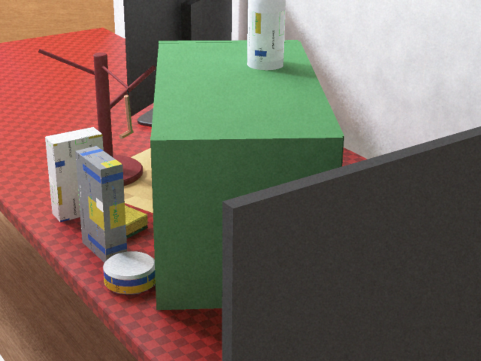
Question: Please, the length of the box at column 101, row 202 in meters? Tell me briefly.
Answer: 0.2 m, roughly.

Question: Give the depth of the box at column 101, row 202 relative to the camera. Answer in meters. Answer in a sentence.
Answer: The camera is 1.4 m from the box at column 101, row 202.

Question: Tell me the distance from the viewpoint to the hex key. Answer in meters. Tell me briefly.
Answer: About 1.5 m from the camera.

